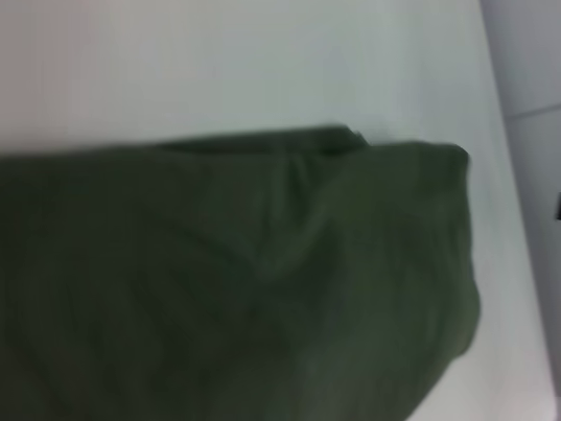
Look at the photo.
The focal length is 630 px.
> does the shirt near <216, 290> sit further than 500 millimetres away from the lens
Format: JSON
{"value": false}
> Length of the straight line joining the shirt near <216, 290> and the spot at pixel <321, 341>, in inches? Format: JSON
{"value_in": 3.9}
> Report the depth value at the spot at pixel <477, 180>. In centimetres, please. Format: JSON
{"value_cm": 71.3}
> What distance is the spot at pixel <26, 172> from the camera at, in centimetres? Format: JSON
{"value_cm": 24.4}
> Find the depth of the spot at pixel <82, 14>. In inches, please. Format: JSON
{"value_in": 11.4}
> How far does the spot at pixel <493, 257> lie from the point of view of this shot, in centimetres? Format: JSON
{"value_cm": 71.4}
